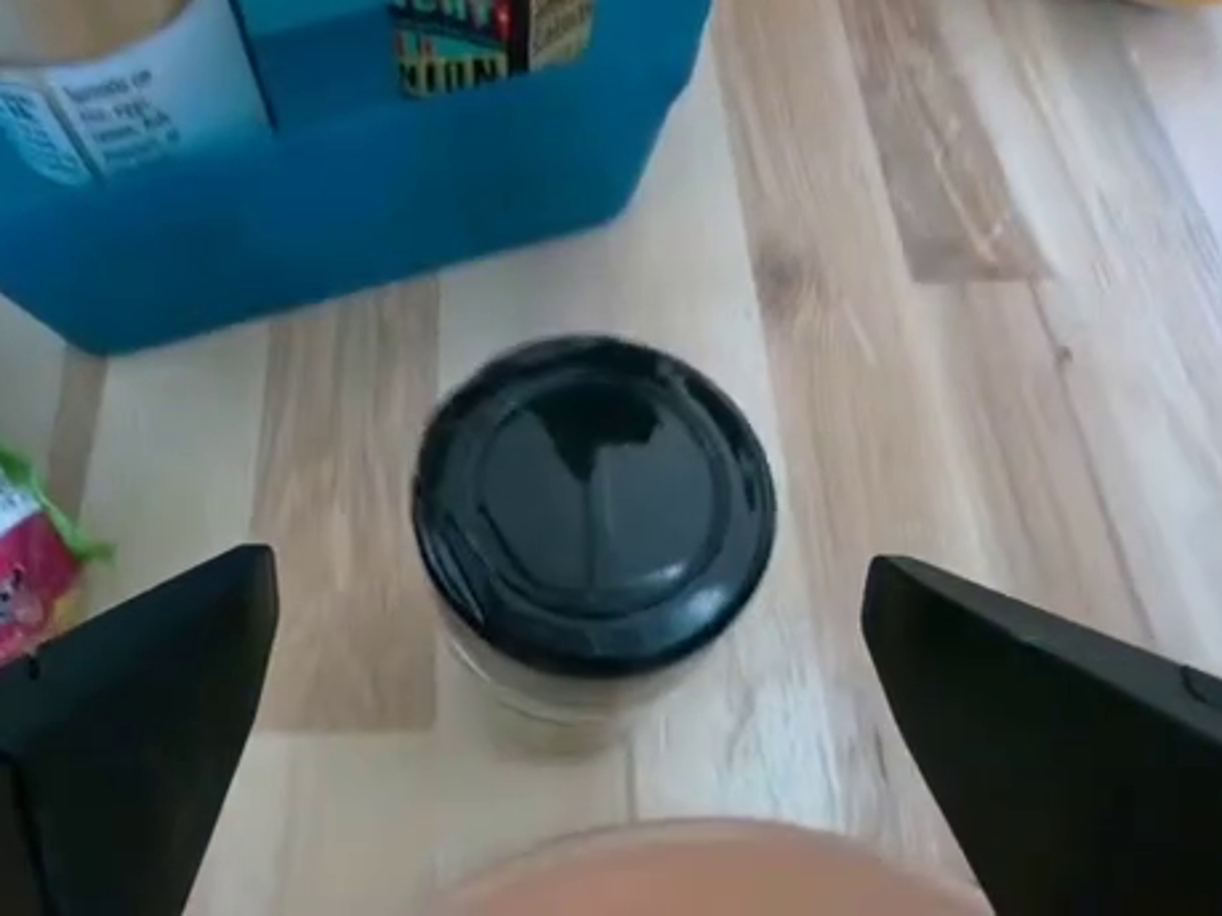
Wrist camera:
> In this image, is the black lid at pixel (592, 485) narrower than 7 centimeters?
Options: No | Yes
Yes
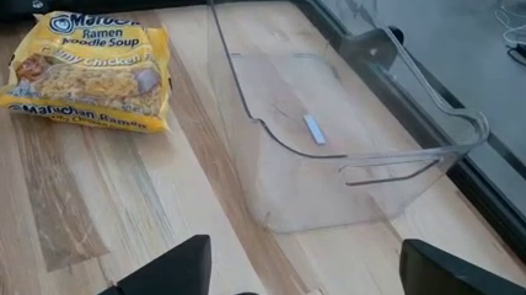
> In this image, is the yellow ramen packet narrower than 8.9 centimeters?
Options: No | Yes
No
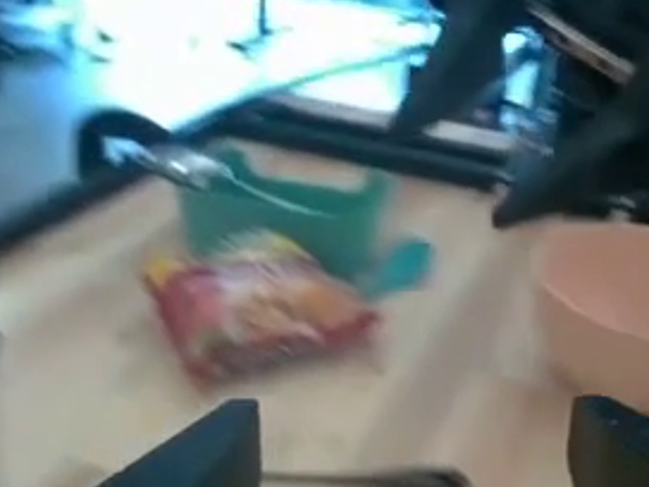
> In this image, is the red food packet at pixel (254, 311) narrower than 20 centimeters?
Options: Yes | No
Yes
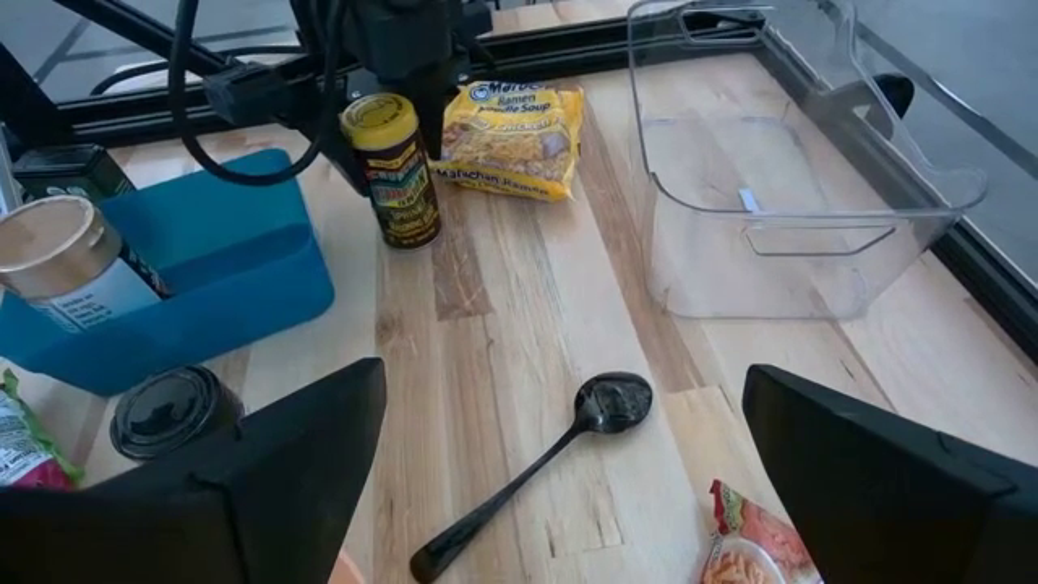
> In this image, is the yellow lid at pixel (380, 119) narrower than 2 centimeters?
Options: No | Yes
No
